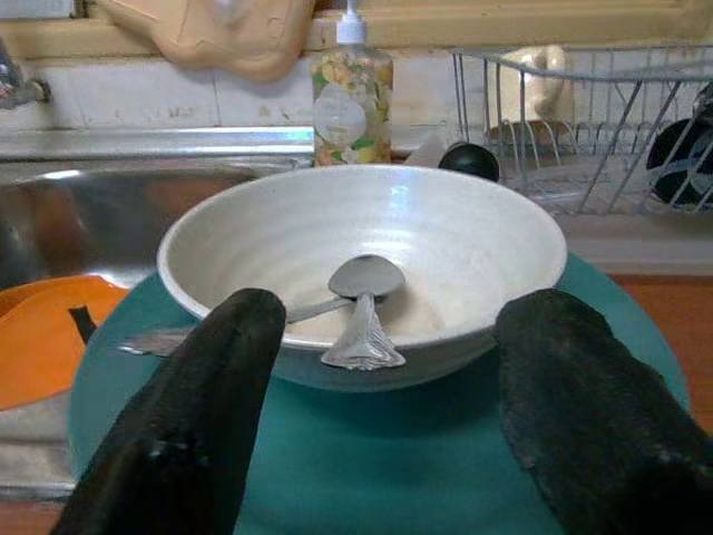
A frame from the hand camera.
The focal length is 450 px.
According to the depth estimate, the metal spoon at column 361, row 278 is 23 cm from the camera.
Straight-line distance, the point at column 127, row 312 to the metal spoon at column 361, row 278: 11 cm.
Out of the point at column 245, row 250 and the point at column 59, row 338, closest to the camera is the point at column 245, row 250.
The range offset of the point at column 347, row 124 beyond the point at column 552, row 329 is 36 cm.
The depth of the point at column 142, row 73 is 57 cm.
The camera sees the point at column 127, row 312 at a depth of 21 cm.
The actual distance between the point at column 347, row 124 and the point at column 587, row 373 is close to 41 cm.
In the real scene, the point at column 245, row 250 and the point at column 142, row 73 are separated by 47 cm, point to point.
